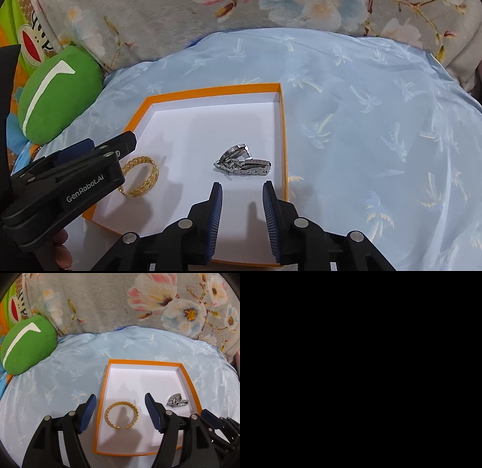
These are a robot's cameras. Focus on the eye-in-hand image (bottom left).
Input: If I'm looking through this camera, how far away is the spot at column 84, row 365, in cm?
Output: ~25.5 cm
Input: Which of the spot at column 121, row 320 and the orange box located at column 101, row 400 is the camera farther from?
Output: The spot at column 121, row 320
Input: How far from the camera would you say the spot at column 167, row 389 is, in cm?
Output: ~20.2 cm
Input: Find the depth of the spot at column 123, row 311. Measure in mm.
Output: ~300 mm
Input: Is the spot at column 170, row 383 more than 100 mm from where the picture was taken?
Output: Yep
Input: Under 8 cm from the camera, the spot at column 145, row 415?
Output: Nope
